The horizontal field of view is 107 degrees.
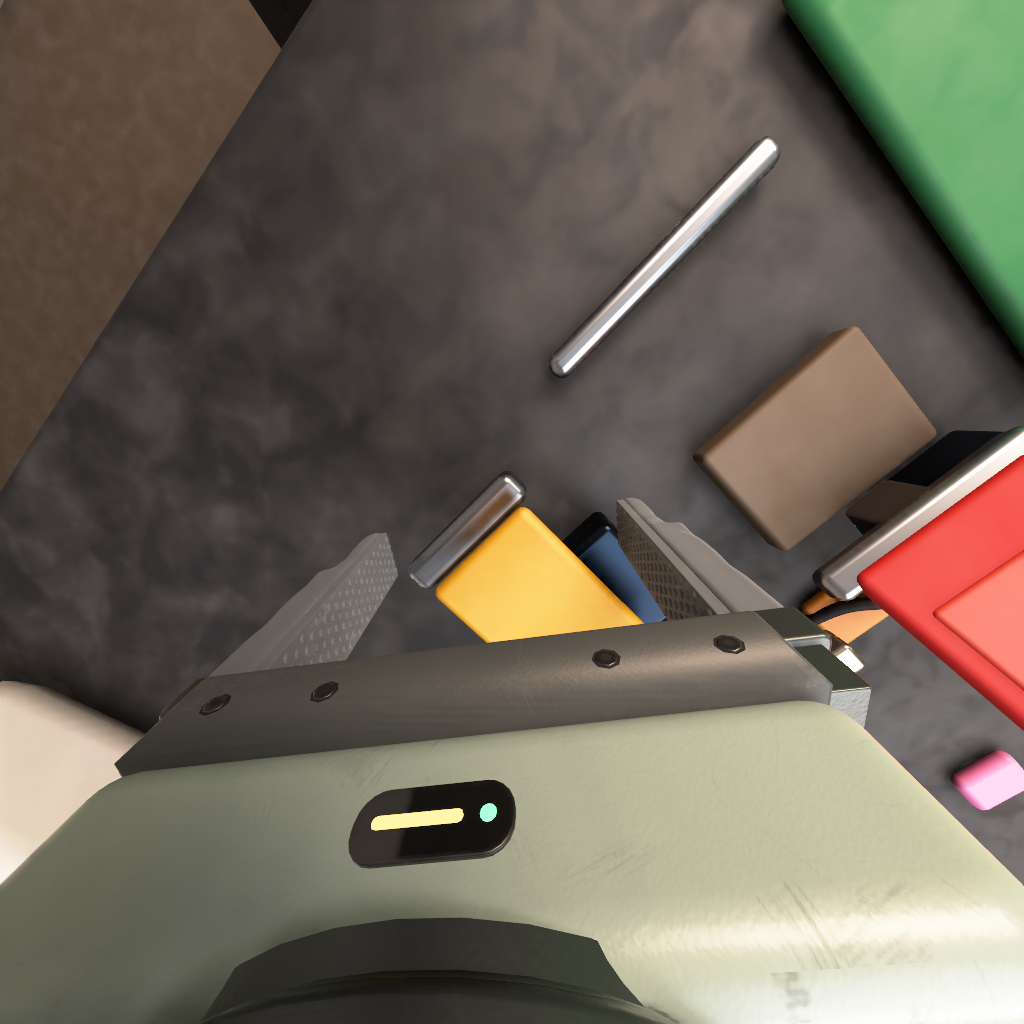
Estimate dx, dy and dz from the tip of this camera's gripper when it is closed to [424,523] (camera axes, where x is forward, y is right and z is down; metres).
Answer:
(0.066, -0.054, -0.006)

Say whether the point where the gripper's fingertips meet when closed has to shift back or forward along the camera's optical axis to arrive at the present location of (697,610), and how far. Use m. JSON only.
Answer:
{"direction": "back", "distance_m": 0.087}

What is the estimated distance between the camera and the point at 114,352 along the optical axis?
0.233 m

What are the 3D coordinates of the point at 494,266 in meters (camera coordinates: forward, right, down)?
(0.213, -0.010, -0.138)

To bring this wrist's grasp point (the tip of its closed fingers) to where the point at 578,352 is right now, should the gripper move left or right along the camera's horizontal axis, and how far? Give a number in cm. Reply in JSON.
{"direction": "right", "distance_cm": 4.1}

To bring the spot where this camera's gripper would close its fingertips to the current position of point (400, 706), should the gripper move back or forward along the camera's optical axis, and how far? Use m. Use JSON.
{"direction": "back", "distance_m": 0.123}

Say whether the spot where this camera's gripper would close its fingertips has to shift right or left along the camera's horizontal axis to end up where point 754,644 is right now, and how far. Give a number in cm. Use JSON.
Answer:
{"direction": "right", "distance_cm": 4.5}

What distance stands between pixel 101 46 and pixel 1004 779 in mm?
1773

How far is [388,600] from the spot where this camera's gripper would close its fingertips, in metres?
0.125

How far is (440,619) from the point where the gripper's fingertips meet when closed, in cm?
11.4

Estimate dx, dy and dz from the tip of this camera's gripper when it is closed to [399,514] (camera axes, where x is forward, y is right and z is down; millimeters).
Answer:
(65, -70, -12)

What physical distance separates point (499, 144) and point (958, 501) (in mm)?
284

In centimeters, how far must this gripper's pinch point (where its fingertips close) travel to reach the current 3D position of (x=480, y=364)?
11.0

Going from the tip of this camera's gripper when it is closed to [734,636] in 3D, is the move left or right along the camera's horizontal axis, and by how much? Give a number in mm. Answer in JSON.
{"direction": "right", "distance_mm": 43}

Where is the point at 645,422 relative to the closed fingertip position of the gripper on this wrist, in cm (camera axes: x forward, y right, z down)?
(4.5, 8.5, -6.8)

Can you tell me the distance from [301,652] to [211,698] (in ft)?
0.125

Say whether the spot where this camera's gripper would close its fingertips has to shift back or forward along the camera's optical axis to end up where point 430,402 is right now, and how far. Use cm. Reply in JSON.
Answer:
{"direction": "forward", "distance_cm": 4.7}

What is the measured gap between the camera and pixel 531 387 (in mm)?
228

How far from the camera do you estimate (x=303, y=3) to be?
0.487 meters

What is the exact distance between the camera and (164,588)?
27.1 centimetres
